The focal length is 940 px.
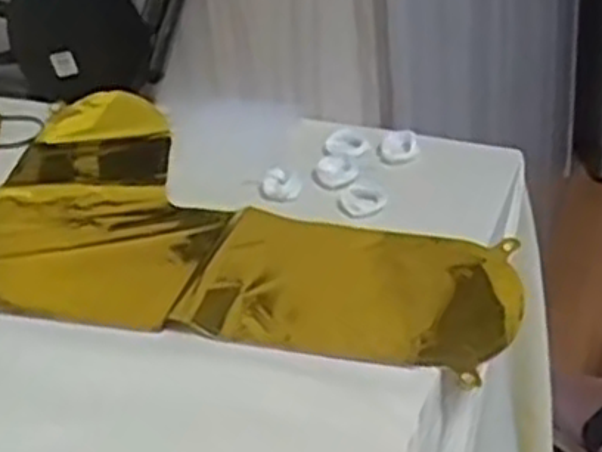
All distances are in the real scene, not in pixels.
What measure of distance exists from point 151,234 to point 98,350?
0.112 metres

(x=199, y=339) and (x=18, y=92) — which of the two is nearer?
(x=199, y=339)

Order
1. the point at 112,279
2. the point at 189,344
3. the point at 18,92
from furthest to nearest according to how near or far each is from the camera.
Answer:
the point at 18,92
the point at 112,279
the point at 189,344

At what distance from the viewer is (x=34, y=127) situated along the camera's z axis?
76.4 cm

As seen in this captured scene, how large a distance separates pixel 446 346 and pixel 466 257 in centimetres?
8.3

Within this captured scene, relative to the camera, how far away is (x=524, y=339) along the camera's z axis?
29.31 inches

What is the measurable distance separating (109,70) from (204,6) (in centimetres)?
10.0

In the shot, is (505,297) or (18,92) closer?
(505,297)

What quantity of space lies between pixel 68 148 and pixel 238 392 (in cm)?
33.4

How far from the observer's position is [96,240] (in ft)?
2.063

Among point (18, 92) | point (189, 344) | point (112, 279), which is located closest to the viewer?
point (189, 344)

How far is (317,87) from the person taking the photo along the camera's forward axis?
2.365 feet

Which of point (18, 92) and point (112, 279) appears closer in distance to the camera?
point (112, 279)

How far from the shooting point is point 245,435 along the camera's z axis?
471mm

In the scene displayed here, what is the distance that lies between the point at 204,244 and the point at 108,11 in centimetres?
24.0

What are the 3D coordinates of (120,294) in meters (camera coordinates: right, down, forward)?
(-0.107, 0.040, 0.580)

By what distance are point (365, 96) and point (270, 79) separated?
0.246ft

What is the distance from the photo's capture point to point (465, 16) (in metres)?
0.941

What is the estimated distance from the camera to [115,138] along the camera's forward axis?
0.750 m

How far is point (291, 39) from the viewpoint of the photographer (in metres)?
0.706

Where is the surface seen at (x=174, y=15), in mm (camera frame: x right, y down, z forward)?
(-96, -161, 718)

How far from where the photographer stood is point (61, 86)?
775 millimetres

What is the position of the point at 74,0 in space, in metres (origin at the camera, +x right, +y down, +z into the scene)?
(-0.176, -0.176, 0.742)
